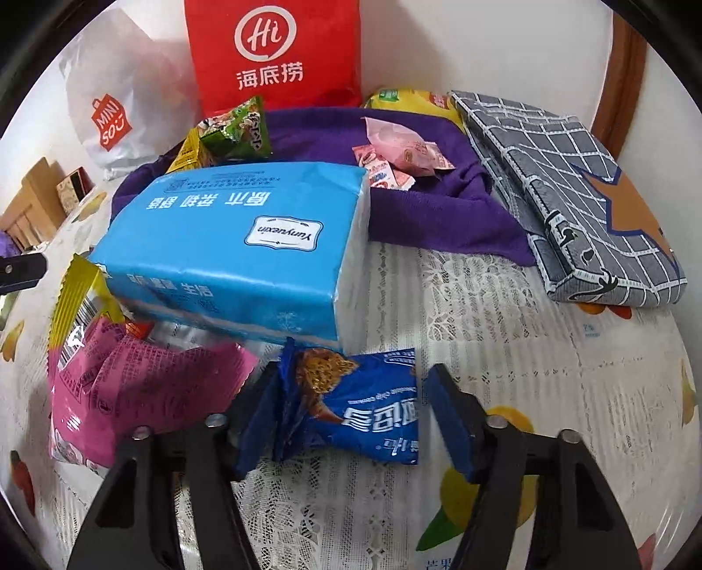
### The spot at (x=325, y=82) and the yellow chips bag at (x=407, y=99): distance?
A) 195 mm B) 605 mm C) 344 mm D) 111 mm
D

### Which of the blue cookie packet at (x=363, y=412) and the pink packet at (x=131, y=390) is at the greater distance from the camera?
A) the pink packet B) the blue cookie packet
B

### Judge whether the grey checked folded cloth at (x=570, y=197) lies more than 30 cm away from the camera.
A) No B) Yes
A

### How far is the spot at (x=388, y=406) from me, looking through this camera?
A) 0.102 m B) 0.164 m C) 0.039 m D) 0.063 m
A

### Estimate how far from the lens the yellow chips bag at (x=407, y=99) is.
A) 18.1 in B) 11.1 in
B

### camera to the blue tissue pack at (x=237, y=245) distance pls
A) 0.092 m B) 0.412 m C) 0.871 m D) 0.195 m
A

